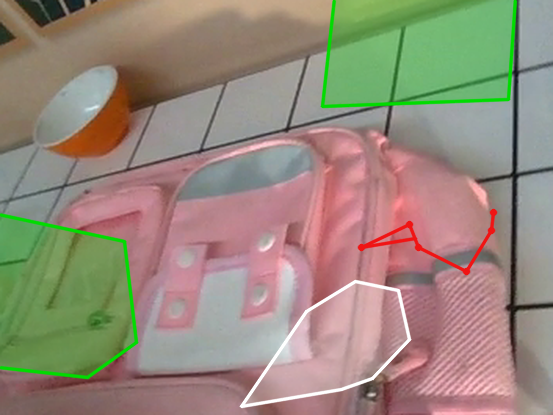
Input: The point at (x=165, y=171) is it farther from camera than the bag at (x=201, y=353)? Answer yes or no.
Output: Yes
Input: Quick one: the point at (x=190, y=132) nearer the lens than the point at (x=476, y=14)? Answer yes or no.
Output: No
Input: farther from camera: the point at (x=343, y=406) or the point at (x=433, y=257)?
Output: point at (x=433, y=257)
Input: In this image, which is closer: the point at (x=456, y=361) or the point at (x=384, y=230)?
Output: point at (x=456, y=361)
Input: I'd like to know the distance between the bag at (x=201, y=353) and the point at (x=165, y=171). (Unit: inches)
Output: 6.9
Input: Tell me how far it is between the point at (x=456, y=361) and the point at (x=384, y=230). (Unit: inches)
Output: 3.7
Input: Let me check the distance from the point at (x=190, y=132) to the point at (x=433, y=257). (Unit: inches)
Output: 14.5
